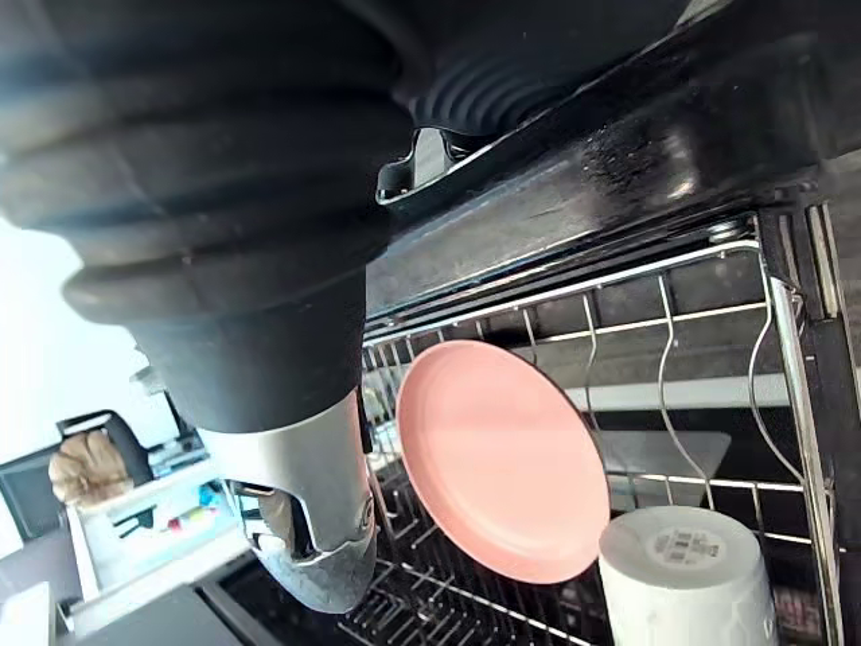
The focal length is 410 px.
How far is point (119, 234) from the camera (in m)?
0.091
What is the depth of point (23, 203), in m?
0.087
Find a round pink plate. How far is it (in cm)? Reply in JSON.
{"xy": [497, 459], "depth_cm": 36.3}
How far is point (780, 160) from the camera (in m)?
0.141
